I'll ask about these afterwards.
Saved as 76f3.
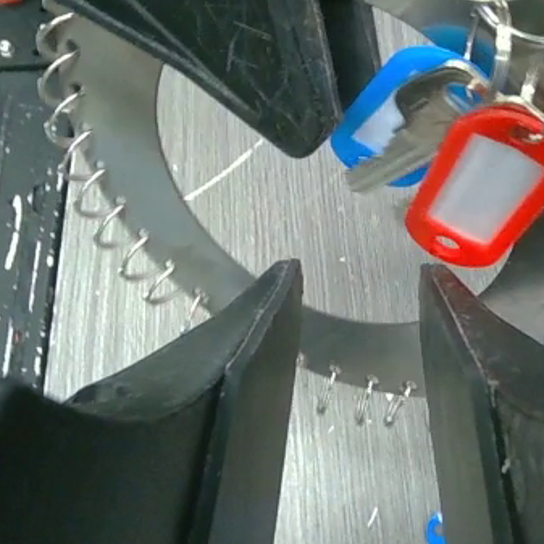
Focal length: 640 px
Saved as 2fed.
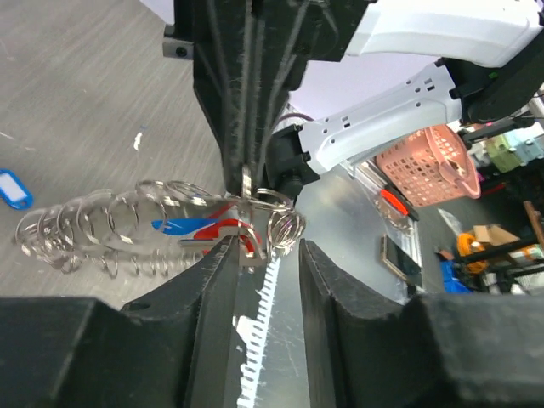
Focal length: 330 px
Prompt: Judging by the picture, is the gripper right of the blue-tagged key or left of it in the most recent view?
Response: right

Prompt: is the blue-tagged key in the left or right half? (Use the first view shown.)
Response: right

